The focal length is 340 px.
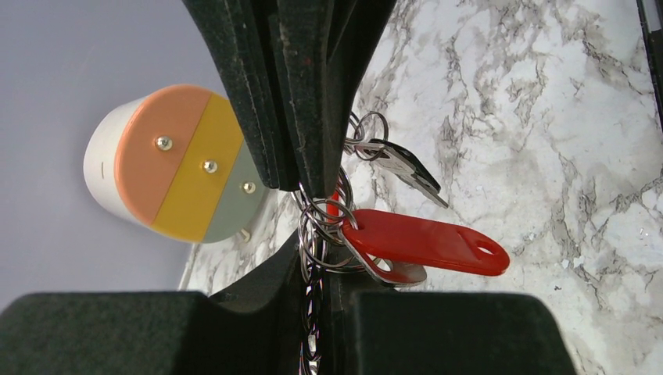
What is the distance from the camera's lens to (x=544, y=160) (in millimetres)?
366

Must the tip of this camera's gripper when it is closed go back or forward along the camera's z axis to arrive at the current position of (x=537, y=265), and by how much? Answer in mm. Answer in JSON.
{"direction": "forward", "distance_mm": 184}

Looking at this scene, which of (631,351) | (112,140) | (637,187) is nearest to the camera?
(631,351)

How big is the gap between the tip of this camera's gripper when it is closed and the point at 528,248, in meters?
0.285

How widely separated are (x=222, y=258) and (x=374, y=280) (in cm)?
59.4

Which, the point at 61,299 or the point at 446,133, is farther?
the point at 446,133

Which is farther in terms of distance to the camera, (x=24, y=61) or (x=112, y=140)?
(x=24, y=61)

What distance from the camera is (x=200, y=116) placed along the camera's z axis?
0.502 metres

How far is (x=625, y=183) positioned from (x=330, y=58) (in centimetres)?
37.0

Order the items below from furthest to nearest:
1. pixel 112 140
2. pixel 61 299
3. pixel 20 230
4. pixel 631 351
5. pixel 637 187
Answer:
pixel 20 230, pixel 112 140, pixel 637 187, pixel 631 351, pixel 61 299

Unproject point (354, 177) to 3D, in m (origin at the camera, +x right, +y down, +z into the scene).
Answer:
(0.030, -0.021, 0.514)

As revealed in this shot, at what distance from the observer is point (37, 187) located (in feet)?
1.663

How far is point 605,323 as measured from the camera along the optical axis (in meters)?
0.288

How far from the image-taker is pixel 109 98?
0.599 metres

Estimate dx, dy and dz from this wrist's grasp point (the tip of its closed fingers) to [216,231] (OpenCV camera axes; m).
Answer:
(-0.179, 0.045, 0.387)

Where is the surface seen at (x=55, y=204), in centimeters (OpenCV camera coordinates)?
(-43.7, 1.9, 52.5)

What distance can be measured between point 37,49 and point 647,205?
31.81 inches

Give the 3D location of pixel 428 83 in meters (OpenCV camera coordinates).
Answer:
(0.139, -0.160, 0.502)

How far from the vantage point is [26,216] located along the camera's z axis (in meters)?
0.496

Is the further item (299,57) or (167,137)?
(167,137)

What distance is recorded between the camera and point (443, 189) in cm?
42.3

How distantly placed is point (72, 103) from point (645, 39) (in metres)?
0.785

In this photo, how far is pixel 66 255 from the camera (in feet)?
1.747

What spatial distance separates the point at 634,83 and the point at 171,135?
0.552 m

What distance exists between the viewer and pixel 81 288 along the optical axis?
21.54 inches

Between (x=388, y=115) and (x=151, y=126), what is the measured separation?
0.339m

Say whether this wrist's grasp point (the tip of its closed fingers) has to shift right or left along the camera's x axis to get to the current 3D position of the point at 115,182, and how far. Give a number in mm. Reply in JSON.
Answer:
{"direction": "left", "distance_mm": 276}
